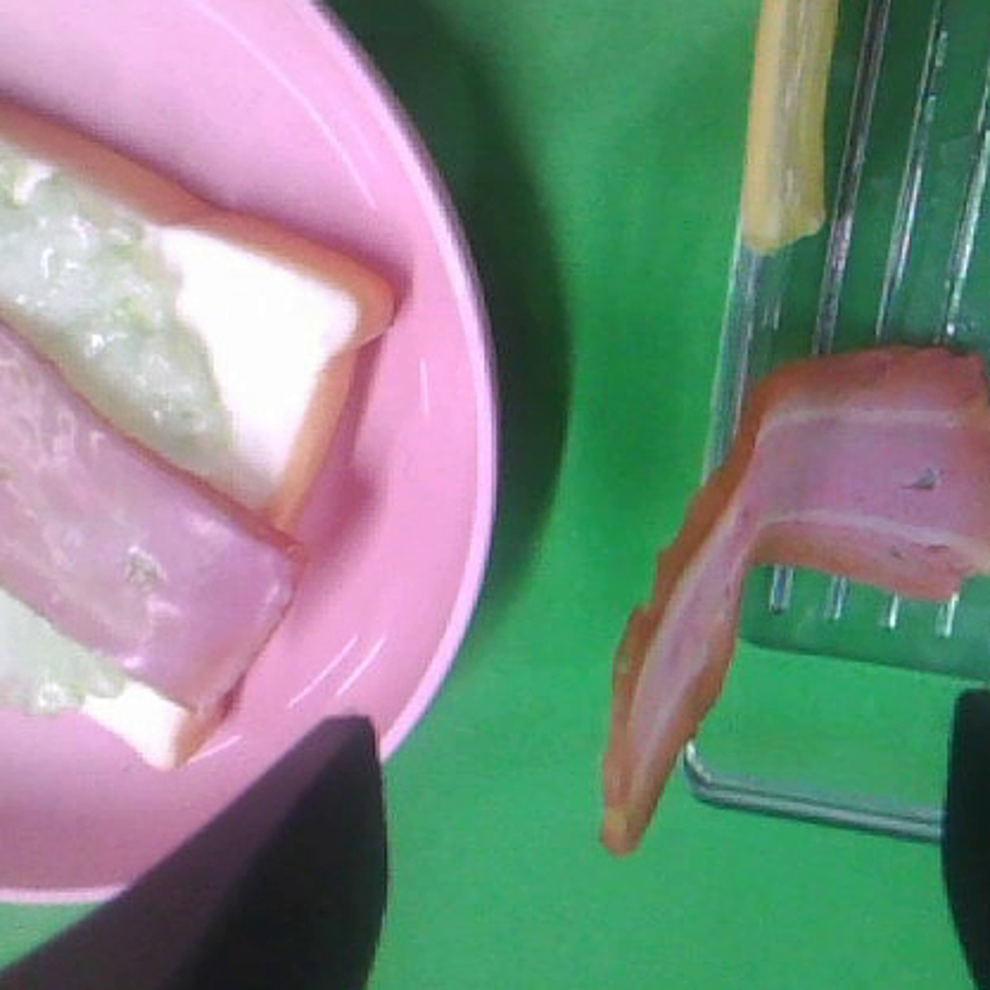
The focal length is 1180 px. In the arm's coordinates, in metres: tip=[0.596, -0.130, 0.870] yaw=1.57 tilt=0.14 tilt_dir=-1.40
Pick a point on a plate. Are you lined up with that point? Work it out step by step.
Plate: pixel (205, 67)
Spot straight below the gripper: (683, 600)
Error right in the picture ≈ -0.097 m
Error up in the picture ≈ 0.061 m
Picture right, in the arm's axes = (cos(yaw), sin(yaw)) = (cos(1.57), sin(1.57)) = (0.001, 1.000)
Picture up, in the arm's axes = (-sin(yaw), cos(yaw)) = (-1.000, 0.001)
Move = error right · picture right + error up · picture up = -0.097 · (0.001, 1.000) + 0.061 · (-1.000, 0.001) = (-0.061, -0.097) m
Goal = tip + move = (0.596, -0.130) + (-0.061, -0.097) = (0.535, -0.227) m
Distance to move = √((-0.061)² + (-0.097)²) = 0.115 m
Lined up (within 0.02 m)? 0.115 ≥ 0.02, so no
